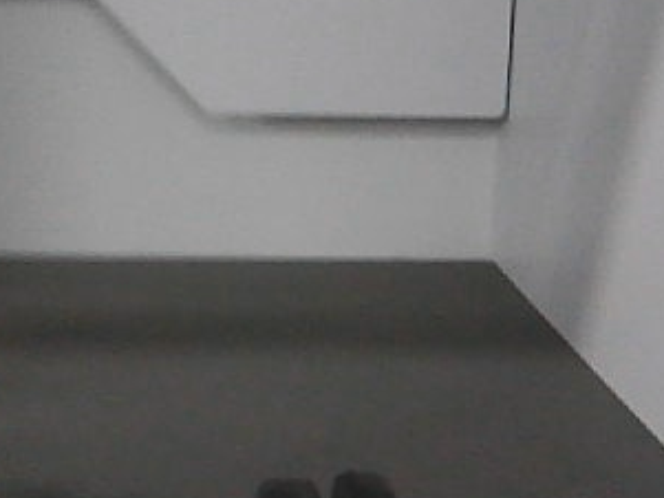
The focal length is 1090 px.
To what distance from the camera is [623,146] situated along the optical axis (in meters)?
0.624

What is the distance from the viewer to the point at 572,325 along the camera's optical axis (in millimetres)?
717

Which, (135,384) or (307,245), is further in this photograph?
(307,245)

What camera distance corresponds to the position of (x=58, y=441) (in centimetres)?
54.1

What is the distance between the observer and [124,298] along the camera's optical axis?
32.74 inches

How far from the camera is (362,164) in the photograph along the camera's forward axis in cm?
98.5

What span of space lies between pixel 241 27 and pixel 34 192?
0.241 m

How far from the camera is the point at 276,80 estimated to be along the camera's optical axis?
0.936 m

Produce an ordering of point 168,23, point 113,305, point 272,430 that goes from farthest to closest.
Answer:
point 168,23
point 113,305
point 272,430

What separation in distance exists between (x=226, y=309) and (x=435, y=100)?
10.99 inches

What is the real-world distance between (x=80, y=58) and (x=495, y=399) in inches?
20.74

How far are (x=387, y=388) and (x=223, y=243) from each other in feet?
1.312

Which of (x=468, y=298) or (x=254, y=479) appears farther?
(x=468, y=298)

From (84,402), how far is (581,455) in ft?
0.881

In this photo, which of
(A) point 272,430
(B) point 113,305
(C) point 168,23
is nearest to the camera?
(A) point 272,430

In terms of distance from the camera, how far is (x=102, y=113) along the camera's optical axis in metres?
0.965

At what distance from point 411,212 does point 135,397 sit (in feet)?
1.464

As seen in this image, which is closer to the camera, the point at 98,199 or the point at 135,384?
the point at 135,384

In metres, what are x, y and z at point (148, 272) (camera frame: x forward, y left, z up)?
(0.926, 0.156, -0.020)

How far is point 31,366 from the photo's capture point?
0.663m

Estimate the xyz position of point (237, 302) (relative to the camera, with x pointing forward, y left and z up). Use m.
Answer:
(0.822, 0.072, -0.041)

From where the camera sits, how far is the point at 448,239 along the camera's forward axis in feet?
3.295

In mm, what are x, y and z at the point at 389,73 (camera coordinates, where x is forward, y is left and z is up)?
(939, -49, 150)
